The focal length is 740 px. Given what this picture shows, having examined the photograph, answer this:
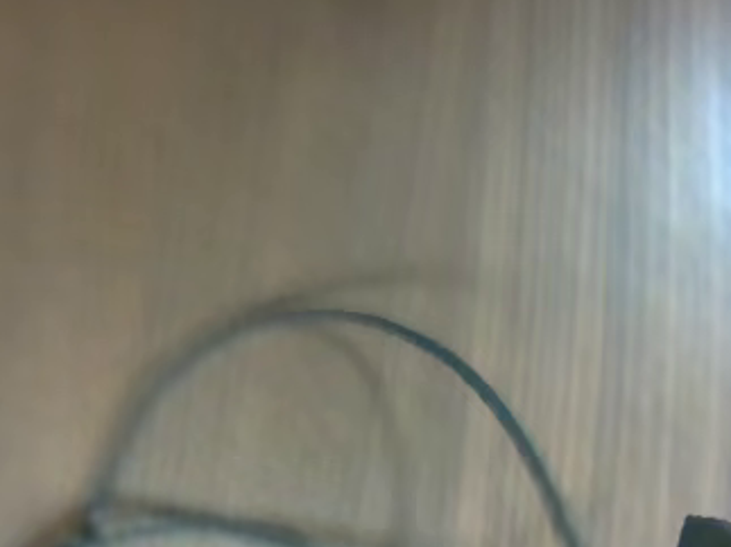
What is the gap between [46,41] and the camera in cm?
26.2

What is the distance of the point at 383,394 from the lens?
249 mm

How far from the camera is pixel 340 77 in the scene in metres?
0.26

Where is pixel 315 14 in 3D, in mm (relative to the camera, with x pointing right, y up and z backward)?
(-18, 92, -260)

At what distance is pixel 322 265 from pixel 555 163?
0.285 ft

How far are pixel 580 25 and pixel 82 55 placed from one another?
0.18m

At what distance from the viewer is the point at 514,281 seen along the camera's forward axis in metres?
0.25

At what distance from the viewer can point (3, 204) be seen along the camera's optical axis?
10.14 inches

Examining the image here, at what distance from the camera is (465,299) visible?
25.1cm

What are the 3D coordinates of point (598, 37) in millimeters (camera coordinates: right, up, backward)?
(80, 82, -257)

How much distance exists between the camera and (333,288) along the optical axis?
0.828 feet

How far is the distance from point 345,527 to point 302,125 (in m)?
0.14

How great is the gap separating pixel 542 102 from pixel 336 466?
14.3cm

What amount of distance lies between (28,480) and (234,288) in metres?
0.10

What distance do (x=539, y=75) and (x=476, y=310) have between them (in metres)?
0.08

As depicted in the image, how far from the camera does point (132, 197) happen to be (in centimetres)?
25.6

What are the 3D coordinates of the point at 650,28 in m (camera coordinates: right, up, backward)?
(0.098, 0.085, -0.257)

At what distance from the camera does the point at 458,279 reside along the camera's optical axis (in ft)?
0.82
